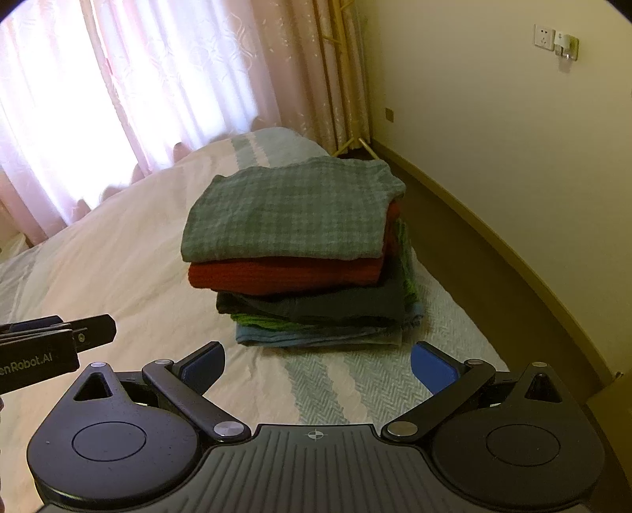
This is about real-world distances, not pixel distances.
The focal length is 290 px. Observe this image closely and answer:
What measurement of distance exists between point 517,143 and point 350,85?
1151mm

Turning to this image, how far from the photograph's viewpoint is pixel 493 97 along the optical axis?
34.59 inches

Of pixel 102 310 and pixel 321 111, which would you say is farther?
pixel 321 111

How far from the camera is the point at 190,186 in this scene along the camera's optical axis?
3.023ft

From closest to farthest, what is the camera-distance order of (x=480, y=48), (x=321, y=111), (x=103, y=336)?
1. (x=103, y=336)
2. (x=480, y=48)
3. (x=321, y=111)

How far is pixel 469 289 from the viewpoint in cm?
118.4

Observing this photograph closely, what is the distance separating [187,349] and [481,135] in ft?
4.476

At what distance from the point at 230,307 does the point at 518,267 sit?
1.308 metres

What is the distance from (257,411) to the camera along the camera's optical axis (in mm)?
438

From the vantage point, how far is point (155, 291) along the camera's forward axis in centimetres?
65.1

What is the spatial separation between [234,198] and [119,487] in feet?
1.250

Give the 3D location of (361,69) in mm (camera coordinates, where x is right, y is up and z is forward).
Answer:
(321, 1316, 1571)

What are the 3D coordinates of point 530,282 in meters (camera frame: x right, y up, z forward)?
(1.007, -0.049, 1.093)

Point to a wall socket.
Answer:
(544, 37)

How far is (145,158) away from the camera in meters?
1.405

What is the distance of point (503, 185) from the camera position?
106.5 cm

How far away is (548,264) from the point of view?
0.960 metres

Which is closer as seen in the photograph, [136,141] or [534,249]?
[534,249]
